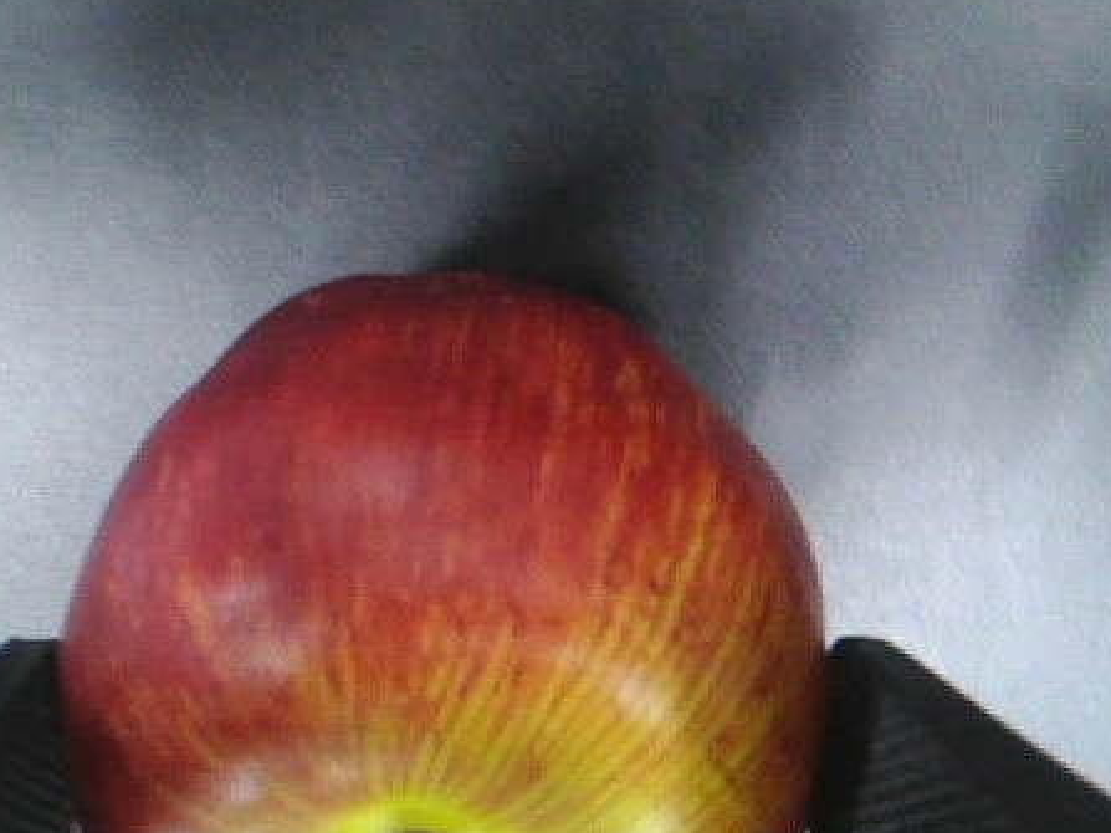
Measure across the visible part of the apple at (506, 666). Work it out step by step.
Real size ≈ 6.6 cm
Opposite edges: (63, 666), (821, 666)
Size in pixels = 821 − 63 = 758 px
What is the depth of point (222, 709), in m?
0.097
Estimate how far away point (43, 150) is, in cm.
16.6
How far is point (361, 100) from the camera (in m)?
0.158
